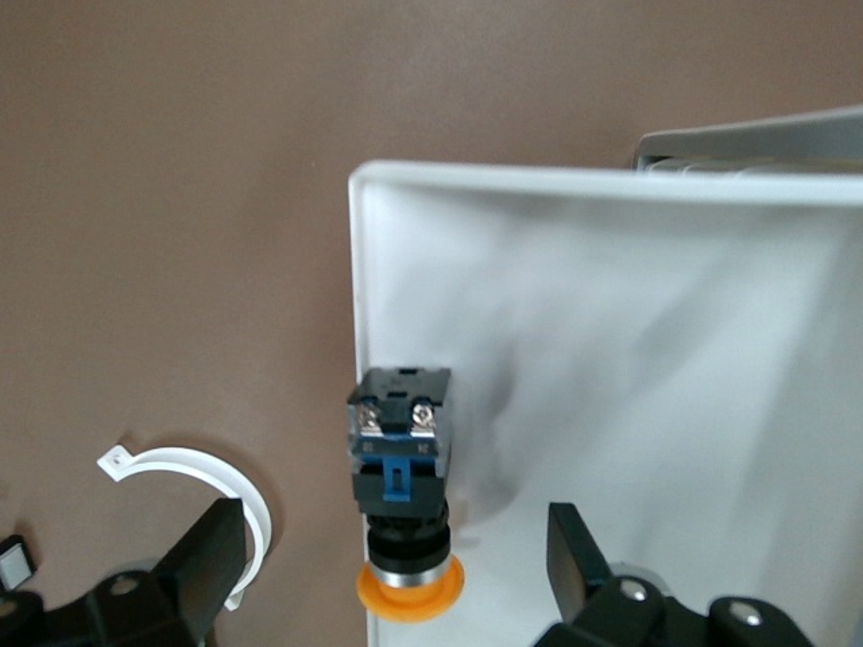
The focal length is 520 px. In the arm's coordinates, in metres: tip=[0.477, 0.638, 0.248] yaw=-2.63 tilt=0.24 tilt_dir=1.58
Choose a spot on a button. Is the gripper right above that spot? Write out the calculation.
Button: pixel (399, 503)
Spot straight below the gripper: (402, 506)
Error right in the image ≈ -0.002 m
Error up in the image ≈ 0.001 m
Image right, in the arm's axes = (cos(yaw), sin(yaw)) = (cos(-2.63), sin(-2.63)) = (-0.872, -0.490)
Image up, in the arm's axes = (-sin(yaw), cos(yaw)) = (0.490, -0.872)
Move = error right × image right + error up × image up = -0.002 × (-0.872, -0.490) + 0.001 × (0.490, -0.872) = (0.002, 0.000) m
Goal = tip + move = (0.477, 0.638) + (0.002, 0.000) = (0.479, 0.638) m
Length of the move = √(0.002² + 0.000²) = 0.002 m
Lined up (within 0.02 m)? 0.002 < 0.02, so yes
